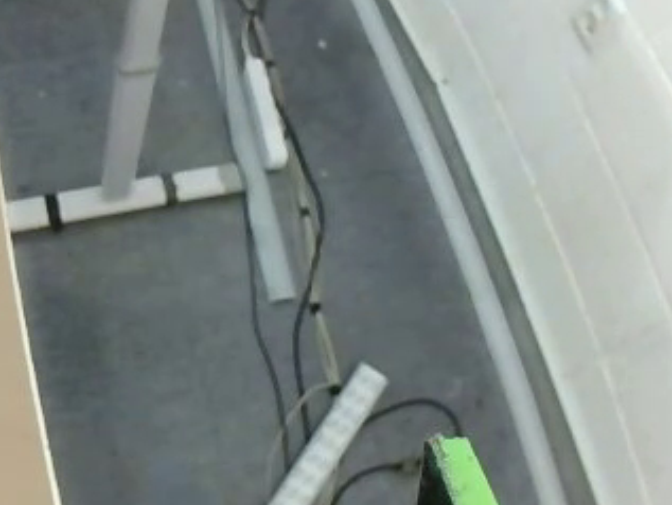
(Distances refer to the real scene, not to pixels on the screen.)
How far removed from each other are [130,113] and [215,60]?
69.9 centimetres

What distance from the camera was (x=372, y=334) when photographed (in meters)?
1.696

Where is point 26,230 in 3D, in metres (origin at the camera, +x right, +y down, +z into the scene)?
(-0.663, -0.053, 1.563)

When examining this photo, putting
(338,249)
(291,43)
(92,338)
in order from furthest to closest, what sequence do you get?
(291,43), (338,249), (92,338)

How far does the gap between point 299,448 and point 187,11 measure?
114.2 cm

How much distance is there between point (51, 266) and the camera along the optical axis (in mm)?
1553

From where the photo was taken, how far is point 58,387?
1.459m

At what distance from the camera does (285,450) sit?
1.555 metres

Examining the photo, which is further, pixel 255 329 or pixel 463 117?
pixel 463 117

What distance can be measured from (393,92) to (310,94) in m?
0.234

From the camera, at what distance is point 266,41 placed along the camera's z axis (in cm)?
196.0

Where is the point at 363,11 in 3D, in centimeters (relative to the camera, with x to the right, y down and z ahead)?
(8.7, -66.2, 205.9)

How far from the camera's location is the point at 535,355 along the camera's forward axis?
5.842 ft

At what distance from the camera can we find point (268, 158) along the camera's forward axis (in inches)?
70.19

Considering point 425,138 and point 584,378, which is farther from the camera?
point 425,138

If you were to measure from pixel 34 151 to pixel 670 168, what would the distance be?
1.249 m

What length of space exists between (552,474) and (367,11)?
128.3cm

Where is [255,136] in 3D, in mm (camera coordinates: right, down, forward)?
(-186, -274, 1798)

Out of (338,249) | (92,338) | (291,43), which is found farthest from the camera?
(291,43)

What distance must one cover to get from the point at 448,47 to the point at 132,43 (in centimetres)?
98.1

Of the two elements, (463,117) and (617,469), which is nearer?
(617,469)

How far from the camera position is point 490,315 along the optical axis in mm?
1796

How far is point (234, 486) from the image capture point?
149.4 cm
